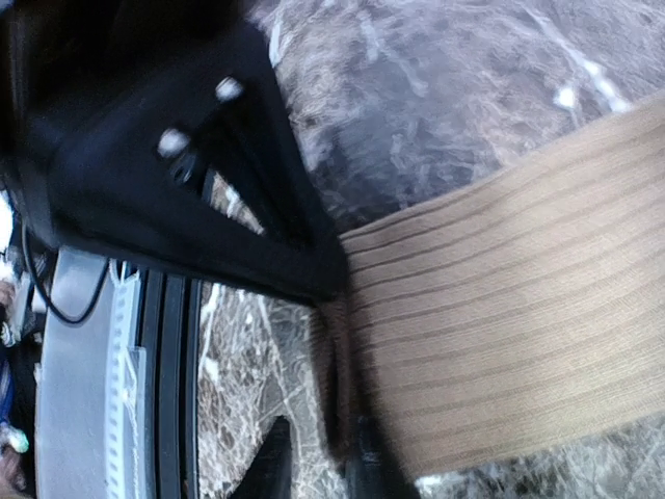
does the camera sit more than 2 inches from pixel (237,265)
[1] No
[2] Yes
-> [2]
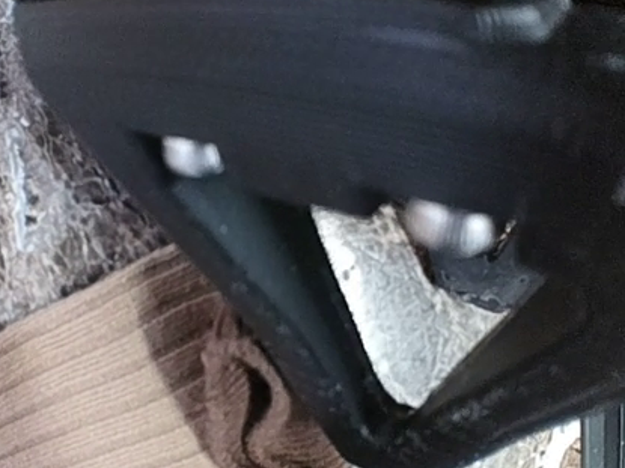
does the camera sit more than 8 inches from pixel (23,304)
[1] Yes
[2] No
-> [2]
